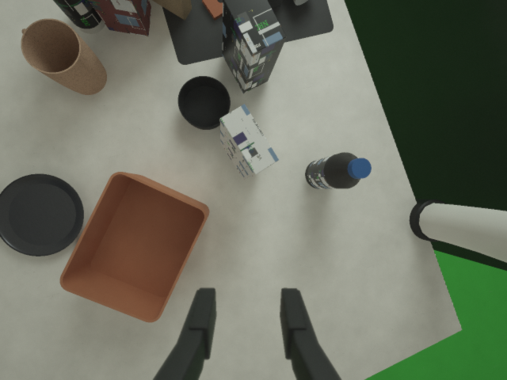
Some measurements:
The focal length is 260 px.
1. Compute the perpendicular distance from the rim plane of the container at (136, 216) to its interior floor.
87 mm
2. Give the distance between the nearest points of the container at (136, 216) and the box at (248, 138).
88 mm
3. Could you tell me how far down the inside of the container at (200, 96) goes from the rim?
34 mm
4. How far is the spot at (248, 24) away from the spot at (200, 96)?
178 mm
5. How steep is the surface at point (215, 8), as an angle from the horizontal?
1 degree
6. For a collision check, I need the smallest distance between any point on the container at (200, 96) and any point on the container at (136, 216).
123 mm
